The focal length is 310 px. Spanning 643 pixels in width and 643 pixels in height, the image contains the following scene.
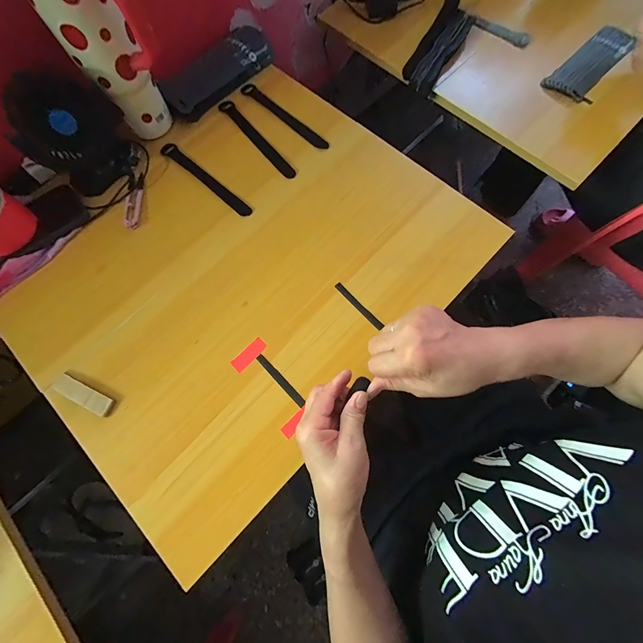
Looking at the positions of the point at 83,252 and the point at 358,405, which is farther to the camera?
the point at 83,252

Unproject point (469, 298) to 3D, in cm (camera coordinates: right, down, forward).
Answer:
(39.1, -5.9, 80.8)

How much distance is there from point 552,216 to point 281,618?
142.3 cm

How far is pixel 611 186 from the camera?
625 millimetres

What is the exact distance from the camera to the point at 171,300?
447mm

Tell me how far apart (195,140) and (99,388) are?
40.3 centimetres

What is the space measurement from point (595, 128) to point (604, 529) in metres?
0.689

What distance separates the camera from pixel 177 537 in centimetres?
34.7

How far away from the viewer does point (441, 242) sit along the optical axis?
0.457m

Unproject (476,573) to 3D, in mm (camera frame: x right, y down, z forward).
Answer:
(127, 207, 251)

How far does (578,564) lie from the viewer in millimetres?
216

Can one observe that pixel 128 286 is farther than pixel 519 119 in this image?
No

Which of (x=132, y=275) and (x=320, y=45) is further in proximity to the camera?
(x=320, y=45)

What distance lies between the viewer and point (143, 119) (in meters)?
0.473

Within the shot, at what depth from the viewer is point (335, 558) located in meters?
0.277

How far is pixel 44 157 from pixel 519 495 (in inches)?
27.57

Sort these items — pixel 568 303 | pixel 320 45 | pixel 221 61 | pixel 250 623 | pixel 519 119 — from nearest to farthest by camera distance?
1. pixel 221 61
2. pixel 519 119
3. pixel 320 45
4. pixel 250 623
5. pixel 568 303

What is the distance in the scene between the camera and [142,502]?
1.146 feet

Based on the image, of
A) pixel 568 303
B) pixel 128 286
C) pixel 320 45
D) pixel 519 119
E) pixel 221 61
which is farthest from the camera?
pixel 568 303

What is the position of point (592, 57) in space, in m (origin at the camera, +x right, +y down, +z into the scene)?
(0.529, -0.515, 0.598)

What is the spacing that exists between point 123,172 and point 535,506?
2.194 ft

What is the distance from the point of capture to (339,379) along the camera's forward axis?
0.323 m

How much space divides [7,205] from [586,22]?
1.202 meters
